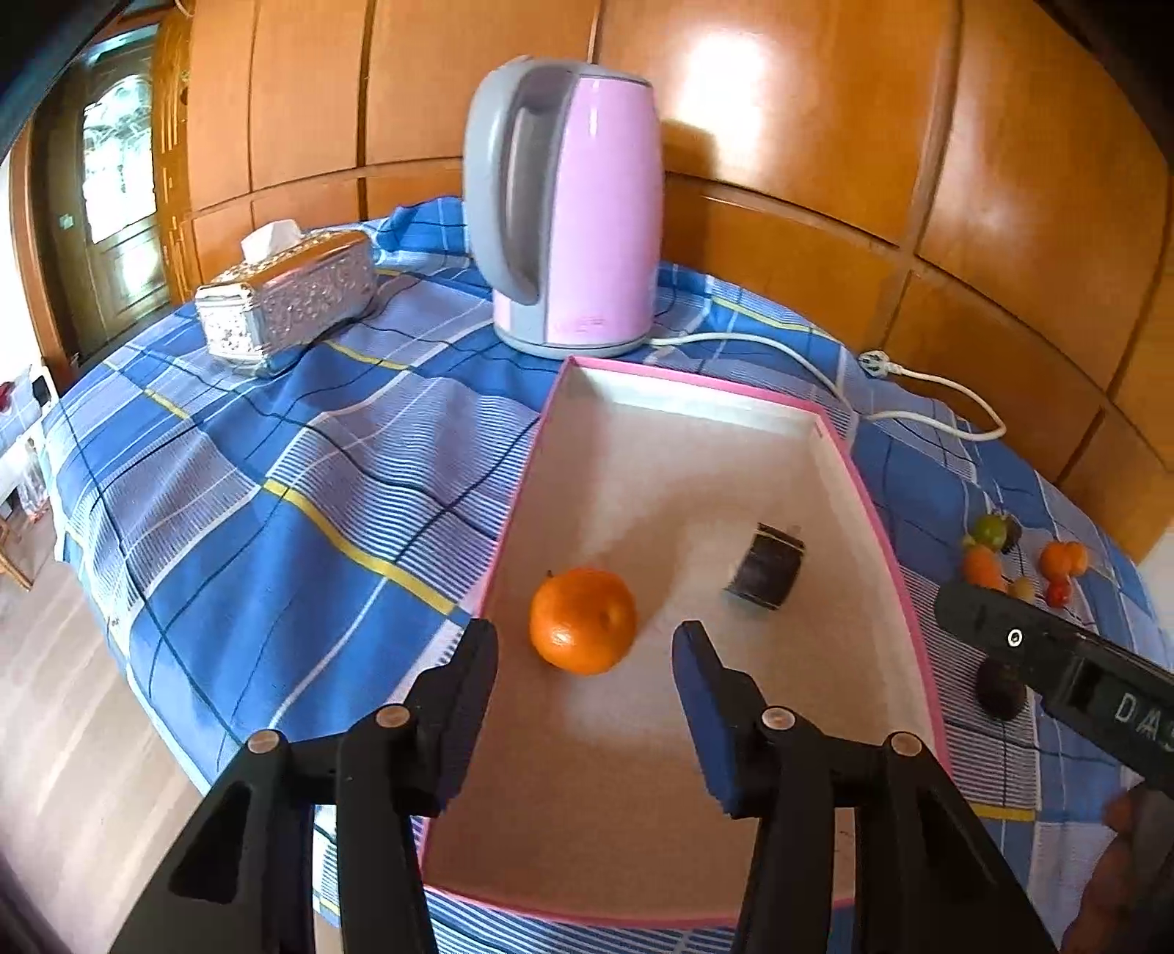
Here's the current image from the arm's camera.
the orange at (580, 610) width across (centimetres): 3.8
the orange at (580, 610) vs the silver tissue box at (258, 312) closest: orange
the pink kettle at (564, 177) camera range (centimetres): 24.4
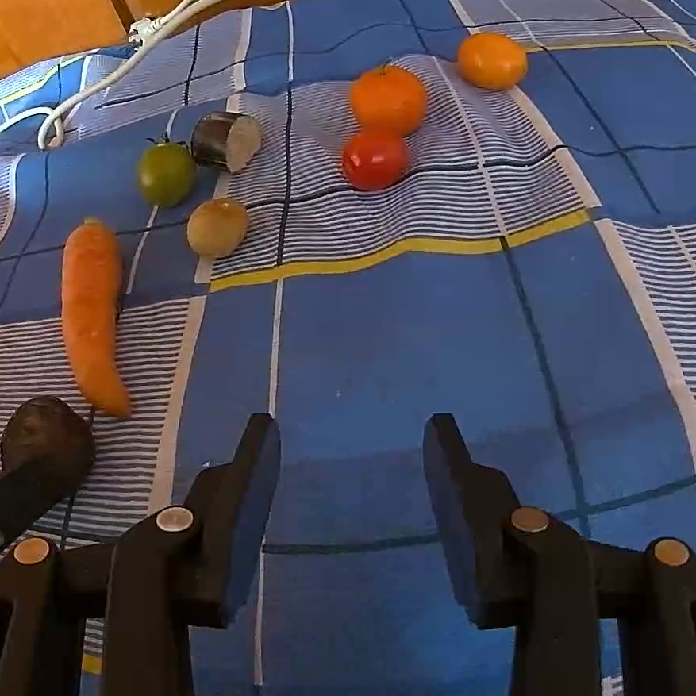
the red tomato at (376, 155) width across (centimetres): 3.0
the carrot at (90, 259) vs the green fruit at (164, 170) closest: carrot
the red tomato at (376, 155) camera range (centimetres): 20.8
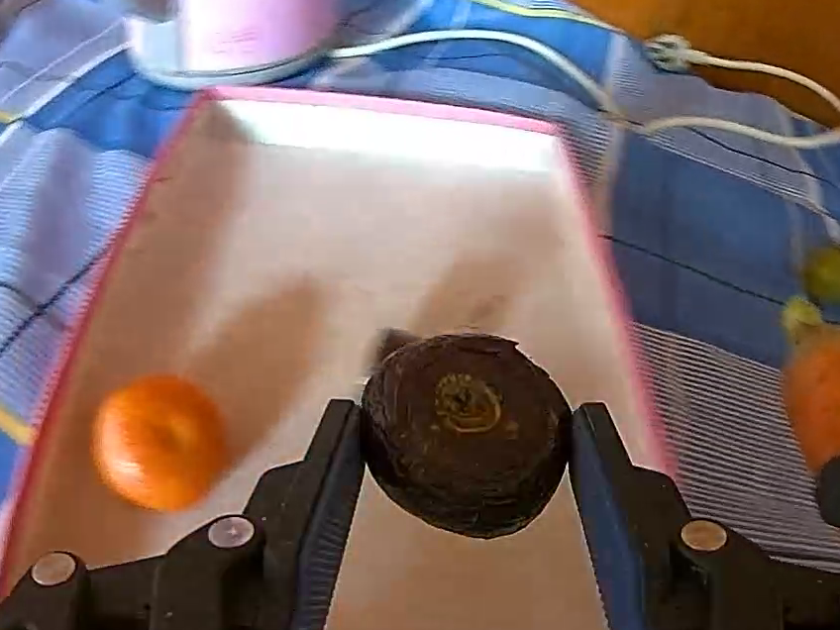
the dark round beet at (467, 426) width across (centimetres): 3.9
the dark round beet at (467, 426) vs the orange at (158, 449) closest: dark round beet
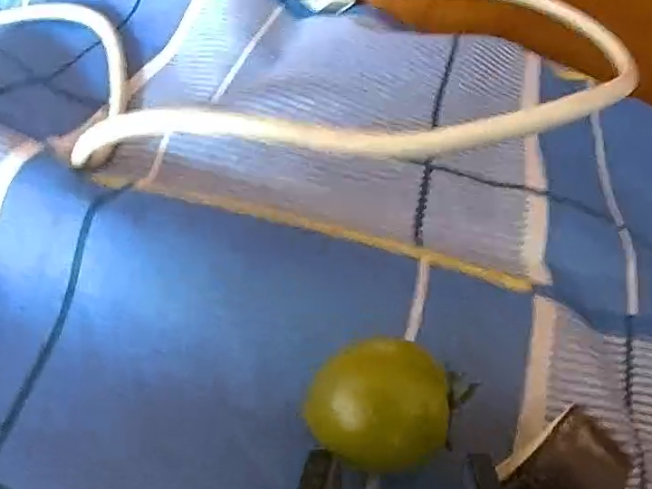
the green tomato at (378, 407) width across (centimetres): 3.1
